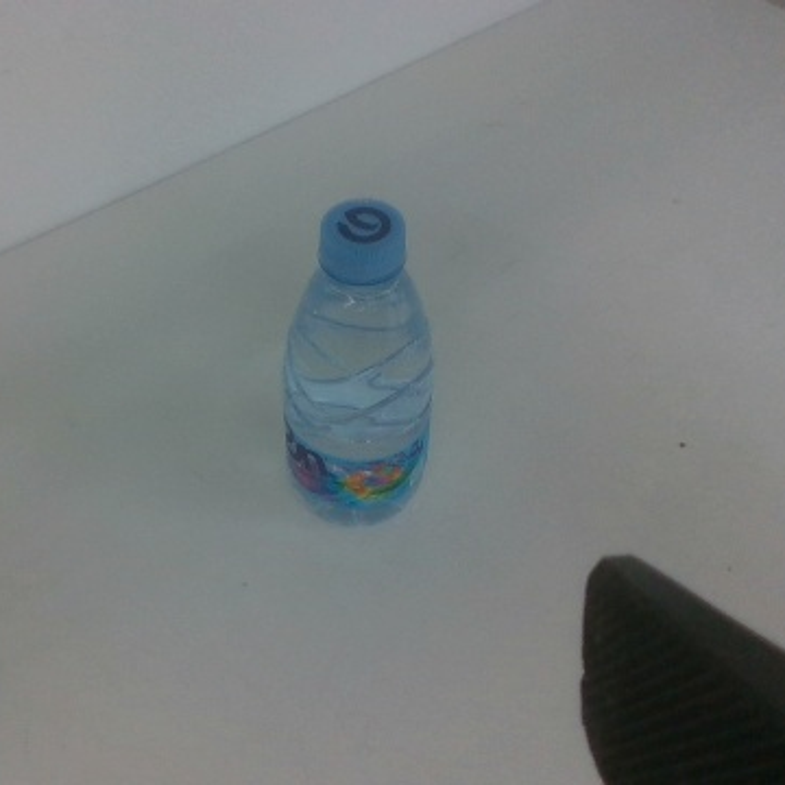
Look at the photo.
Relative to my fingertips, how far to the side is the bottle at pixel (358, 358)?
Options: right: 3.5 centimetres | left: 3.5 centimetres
right: 3.5 centimetres
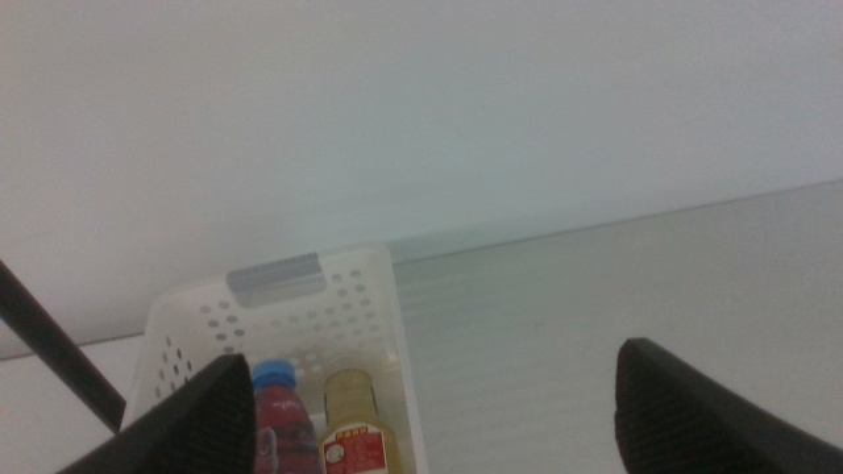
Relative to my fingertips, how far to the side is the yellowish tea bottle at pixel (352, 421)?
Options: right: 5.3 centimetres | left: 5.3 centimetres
left: 5.3 centimetres
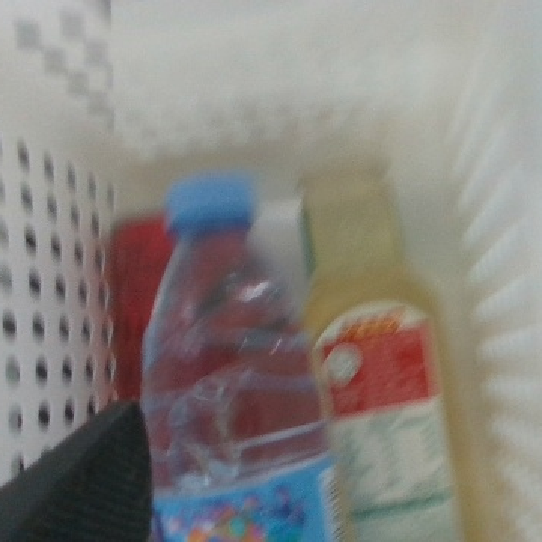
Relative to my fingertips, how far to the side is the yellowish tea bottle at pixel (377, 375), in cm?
Right: 1.0 centimetres.
